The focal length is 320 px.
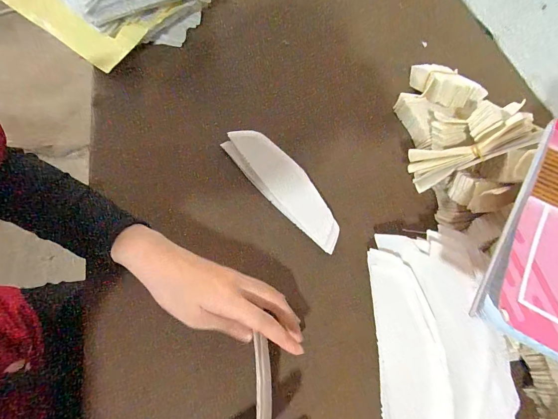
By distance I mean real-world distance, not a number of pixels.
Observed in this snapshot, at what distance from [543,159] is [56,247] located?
1.425 metres

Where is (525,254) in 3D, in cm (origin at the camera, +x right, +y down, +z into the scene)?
(17.4, 3.2, 22.3)

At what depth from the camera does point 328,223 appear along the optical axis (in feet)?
1.243

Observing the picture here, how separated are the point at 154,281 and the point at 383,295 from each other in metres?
0.234

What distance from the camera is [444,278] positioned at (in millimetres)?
320

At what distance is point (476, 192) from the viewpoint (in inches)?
12.86

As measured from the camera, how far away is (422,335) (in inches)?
12.23

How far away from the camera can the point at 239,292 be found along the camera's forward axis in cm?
29.5

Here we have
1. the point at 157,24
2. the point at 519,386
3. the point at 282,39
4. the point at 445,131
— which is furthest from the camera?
the point at 282,39

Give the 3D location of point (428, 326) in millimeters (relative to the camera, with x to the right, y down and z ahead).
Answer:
(148, 115, 311)

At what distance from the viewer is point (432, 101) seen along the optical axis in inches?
17.01

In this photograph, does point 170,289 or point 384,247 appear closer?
point 170,289

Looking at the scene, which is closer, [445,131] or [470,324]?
[470,324]

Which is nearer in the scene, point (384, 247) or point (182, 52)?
point (384, 247)

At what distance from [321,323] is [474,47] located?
1.938 ft

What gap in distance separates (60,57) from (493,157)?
1900 millimetres

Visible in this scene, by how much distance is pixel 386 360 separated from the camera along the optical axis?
1.040 ft

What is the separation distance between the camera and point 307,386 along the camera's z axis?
31.5cm

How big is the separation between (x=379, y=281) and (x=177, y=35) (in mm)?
499

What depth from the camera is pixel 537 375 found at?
29.6cm

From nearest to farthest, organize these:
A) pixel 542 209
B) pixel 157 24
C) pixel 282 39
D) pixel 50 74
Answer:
pixel 542 209 < pixel 157 24 < pixel 282 39 < pixel 50 74

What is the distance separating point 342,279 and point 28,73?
201.3 centimetres

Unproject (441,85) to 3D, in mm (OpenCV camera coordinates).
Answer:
(216, -165, 419)
